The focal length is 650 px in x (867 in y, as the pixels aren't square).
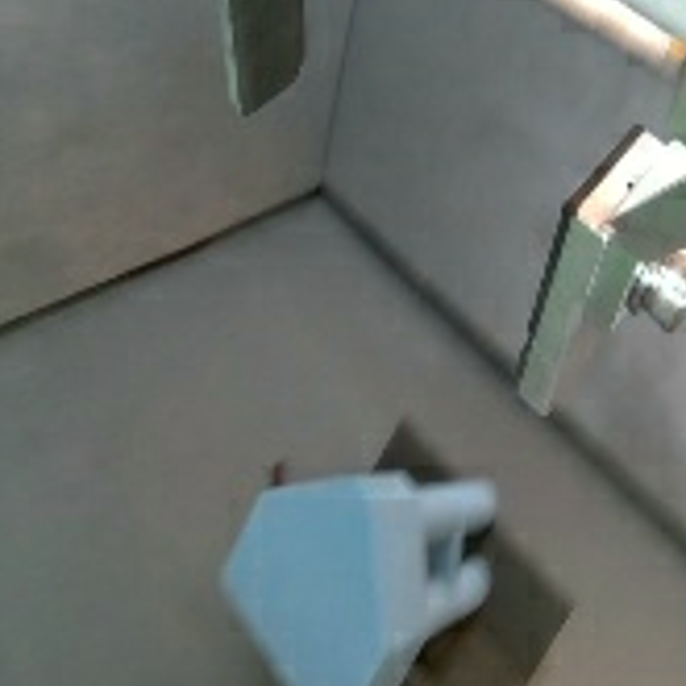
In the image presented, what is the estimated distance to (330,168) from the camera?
22.54 inches

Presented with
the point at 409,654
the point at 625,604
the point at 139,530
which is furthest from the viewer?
the point at 625,604

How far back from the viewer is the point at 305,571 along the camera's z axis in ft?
0.75

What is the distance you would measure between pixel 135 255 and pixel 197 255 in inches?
1.99

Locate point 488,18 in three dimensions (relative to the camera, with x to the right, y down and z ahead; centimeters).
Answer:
(12.0, -20.1, 53.3)

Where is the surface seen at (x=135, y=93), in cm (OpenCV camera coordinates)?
(-15.1, -13.6, 47.1)

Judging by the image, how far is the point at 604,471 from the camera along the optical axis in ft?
1.44

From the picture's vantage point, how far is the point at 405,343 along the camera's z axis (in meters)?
0.48

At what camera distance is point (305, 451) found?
16.01 inches

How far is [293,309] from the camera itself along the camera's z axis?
483 mm

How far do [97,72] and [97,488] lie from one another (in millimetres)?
225

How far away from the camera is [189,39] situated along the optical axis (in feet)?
1.63

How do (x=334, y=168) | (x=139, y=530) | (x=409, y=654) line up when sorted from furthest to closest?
1. (x=334, y=168)
2. (x=139, y=530)
3. (x=409, y=654)

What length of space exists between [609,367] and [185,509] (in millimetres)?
288

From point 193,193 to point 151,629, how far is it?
0.26 metres

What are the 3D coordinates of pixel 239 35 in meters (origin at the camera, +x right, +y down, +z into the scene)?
(-0.025, -0.055, 0.156)

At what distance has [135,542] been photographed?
0.35 meters

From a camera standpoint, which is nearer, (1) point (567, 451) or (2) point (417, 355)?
(1) point (567, 451)

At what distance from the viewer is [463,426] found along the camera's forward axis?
0.44m

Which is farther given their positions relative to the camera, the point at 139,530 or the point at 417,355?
the point at 417,355

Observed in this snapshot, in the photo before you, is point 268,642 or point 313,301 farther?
point 313,301

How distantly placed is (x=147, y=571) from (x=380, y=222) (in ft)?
0.96

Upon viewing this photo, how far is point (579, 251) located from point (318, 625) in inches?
5.85
